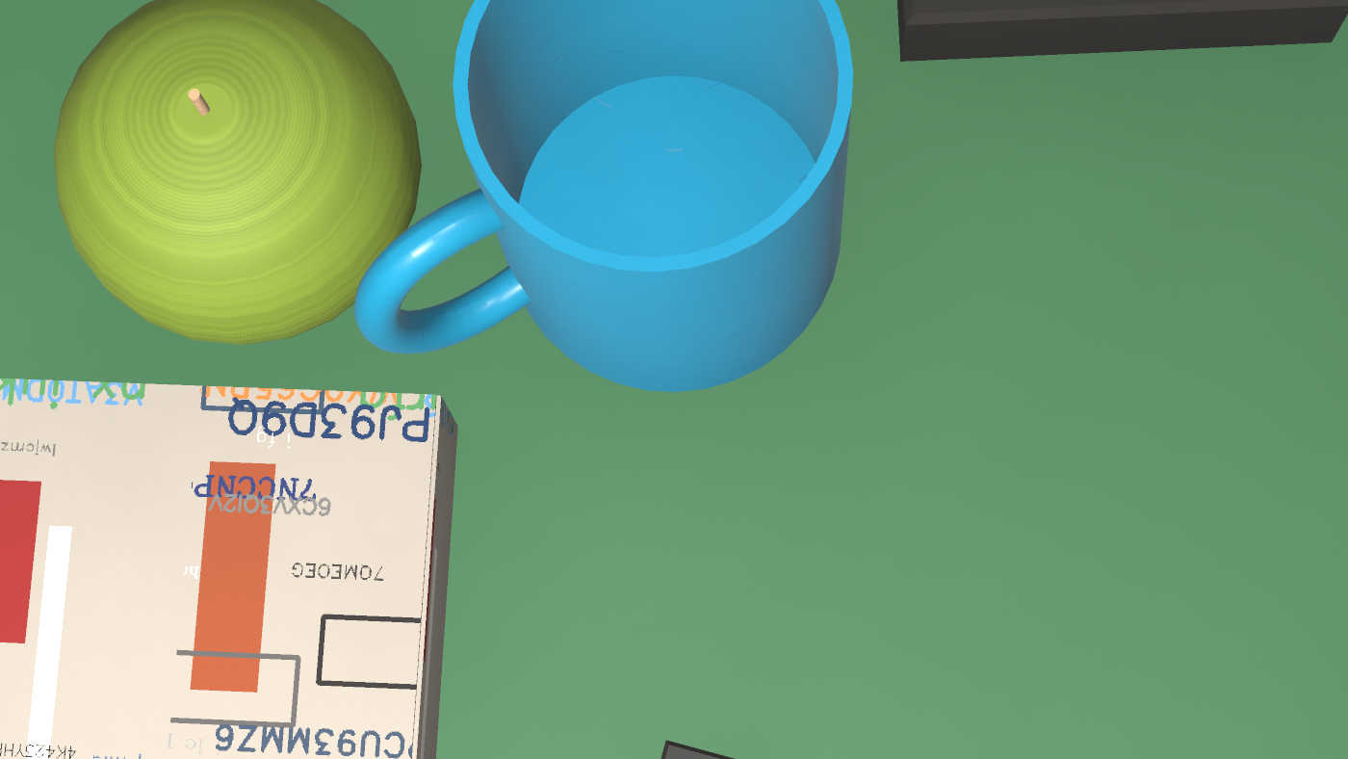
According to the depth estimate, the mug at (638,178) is 25.4 in from the camera.
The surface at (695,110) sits 25.6 in from the camera.
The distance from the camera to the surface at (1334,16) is 24.9 in.
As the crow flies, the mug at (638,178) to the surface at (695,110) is 0.9 in.
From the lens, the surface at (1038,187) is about 25.4 in away.
